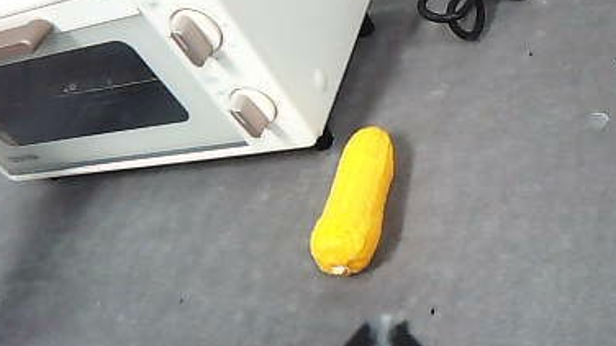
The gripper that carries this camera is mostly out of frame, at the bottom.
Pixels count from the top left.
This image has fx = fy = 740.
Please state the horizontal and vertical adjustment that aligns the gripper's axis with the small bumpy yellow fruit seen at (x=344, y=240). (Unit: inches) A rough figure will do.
left by 1; down by 5
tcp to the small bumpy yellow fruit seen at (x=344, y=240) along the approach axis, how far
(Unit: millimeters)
337
